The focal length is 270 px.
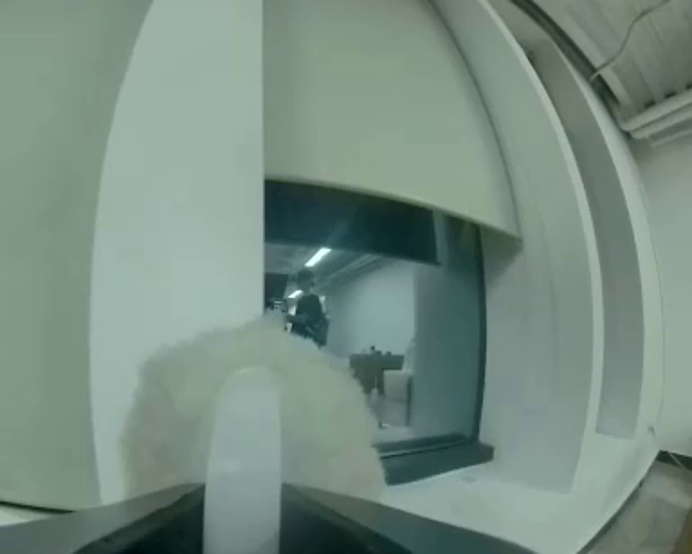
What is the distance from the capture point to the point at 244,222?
0.335m

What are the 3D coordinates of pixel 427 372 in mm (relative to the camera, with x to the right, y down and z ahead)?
(324, 346, 1021)

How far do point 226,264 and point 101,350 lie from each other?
184mm

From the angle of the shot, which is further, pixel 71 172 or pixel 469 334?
pixel 469 334

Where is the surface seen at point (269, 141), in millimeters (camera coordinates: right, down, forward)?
(-144, -289, 557)

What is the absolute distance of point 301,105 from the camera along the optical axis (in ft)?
2.028

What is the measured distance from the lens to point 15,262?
280mm

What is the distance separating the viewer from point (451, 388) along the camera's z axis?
1.035 meters

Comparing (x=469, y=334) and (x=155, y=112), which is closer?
(x=155, y=112)

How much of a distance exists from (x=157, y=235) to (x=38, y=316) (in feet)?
1.074

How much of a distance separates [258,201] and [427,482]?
0.825m

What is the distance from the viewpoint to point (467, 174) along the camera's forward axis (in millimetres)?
845

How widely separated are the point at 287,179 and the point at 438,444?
926 millimetres

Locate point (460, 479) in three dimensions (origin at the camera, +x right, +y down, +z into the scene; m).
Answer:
(0.388, 0.568, 0.693)

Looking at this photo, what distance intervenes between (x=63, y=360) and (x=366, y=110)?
876 millimetres

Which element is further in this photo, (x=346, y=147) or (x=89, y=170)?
(x=346, y=147)

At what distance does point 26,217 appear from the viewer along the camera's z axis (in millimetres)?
306

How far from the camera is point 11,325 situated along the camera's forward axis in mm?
252

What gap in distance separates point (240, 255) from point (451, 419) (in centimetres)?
103.3

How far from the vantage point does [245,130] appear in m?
0.367

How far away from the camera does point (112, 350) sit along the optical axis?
22.5cm

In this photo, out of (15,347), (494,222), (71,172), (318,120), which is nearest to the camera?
(15,347)

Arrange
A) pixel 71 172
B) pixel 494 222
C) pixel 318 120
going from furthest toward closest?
pixel 494 222, pixel 318 120, pixel 71 172
